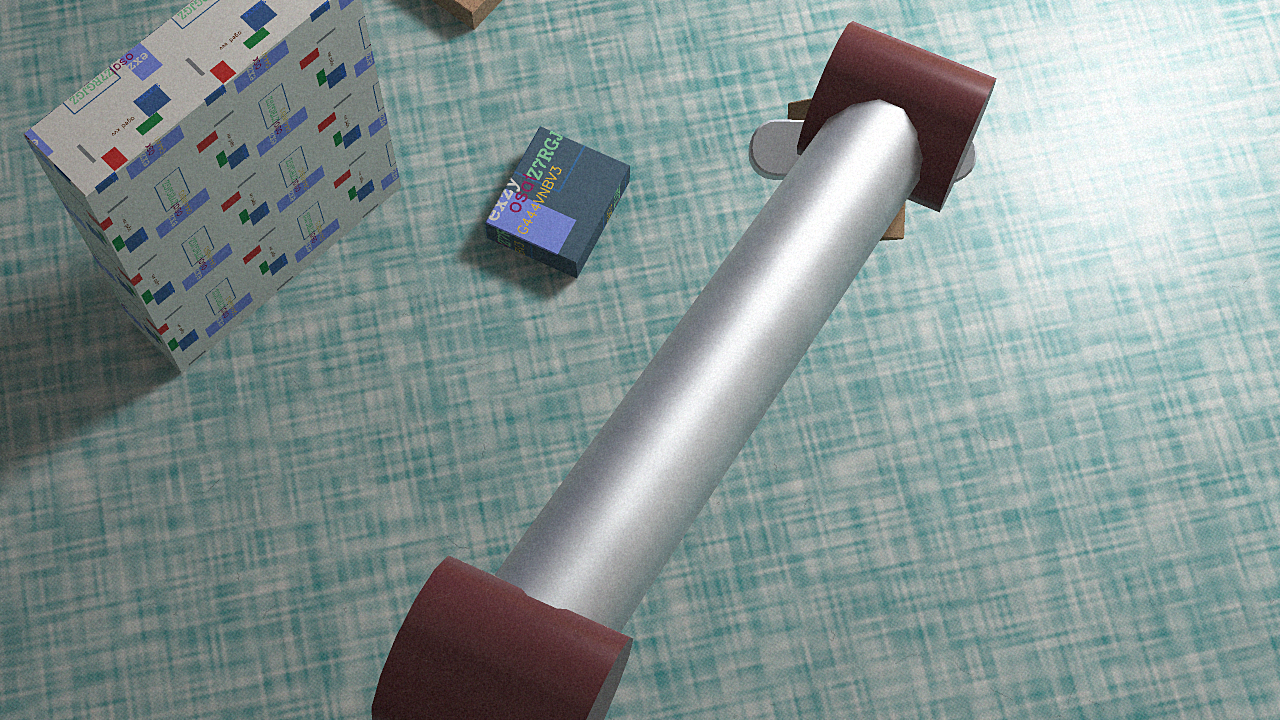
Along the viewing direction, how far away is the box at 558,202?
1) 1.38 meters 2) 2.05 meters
1
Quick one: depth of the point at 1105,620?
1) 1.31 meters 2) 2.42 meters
1
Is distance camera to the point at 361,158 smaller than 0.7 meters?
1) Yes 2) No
2
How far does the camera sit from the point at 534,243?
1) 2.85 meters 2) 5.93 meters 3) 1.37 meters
3
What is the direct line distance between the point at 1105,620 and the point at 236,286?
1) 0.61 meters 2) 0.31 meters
1
